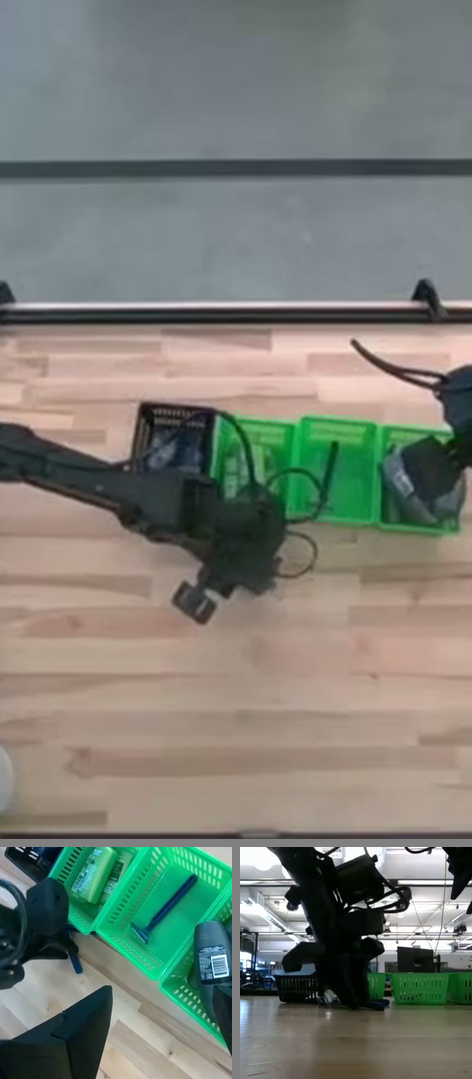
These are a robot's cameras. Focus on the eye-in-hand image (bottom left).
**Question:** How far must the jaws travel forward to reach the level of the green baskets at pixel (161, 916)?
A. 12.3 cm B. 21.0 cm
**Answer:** B. 21.0 cm

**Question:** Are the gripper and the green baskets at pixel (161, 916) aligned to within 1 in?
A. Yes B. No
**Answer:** A. Yes

